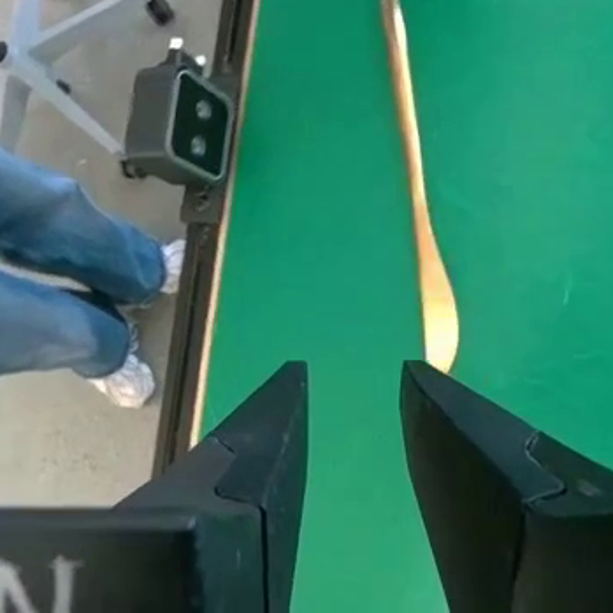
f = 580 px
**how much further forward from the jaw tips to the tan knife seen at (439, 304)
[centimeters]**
13.9 centimeters

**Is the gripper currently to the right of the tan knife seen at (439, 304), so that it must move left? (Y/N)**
N

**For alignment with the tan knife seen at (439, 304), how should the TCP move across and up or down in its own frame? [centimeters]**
4.4 centimeters right and 3.6 centimeters down

